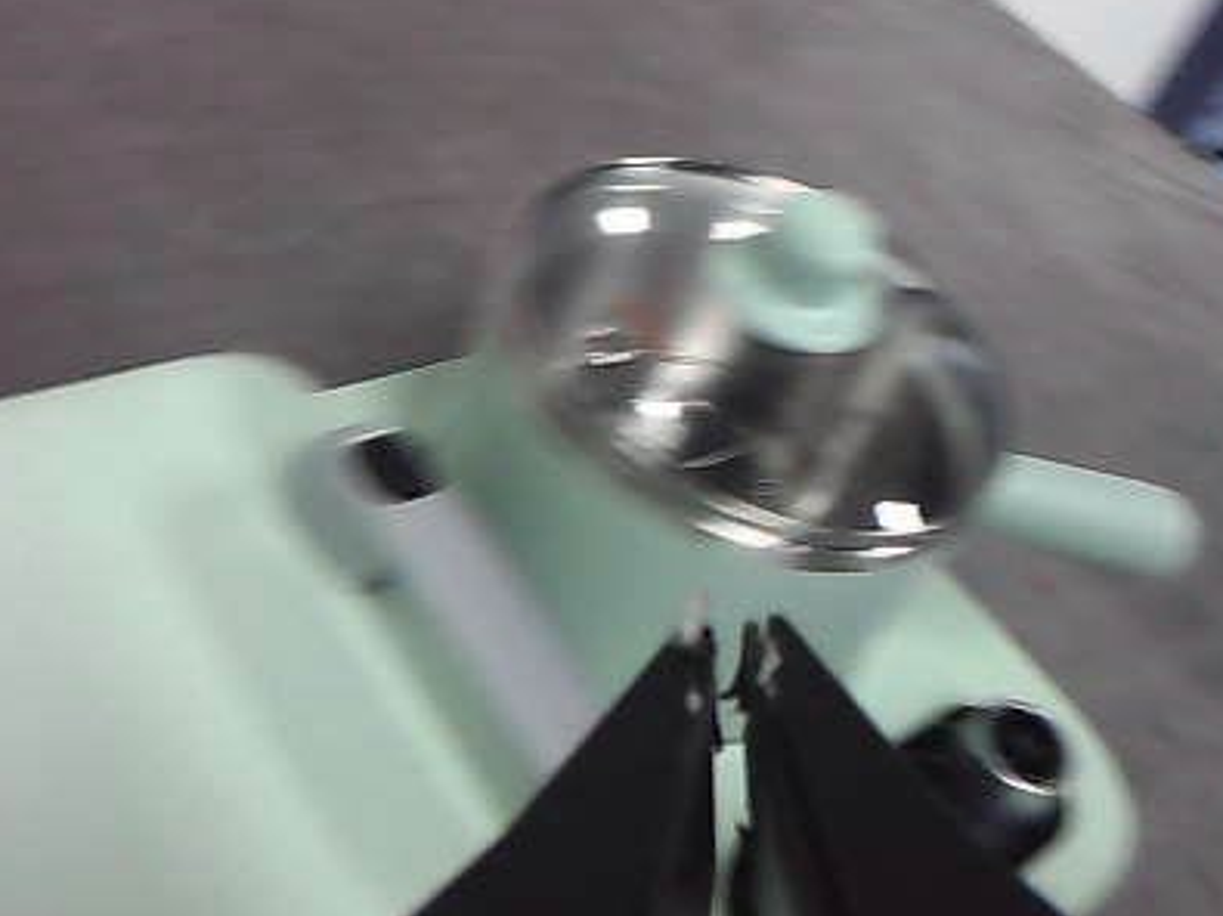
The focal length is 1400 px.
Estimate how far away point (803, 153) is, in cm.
80.3
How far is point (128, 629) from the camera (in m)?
0.326
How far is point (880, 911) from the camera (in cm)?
7.8
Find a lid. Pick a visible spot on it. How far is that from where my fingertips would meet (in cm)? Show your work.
Where the fingertips would meet: pixel (743, 667), depth ≈ 12.3 cm
Lid: pixel (719, 326), depth ≈ 41.7 cm
Forward = object depth - fingertip depth = 41.7 - 12.3 = 29.4 cm
Right of the fingertips ≈ -0.5 cm
Down from the fingertips ≈ -3.1 cm
Distance = sqrt(forward^2 + right^2 + down^2) = sqrt(29.4^2 + (-0.5)^2 + (-3.1)^2) = 29.6 cm
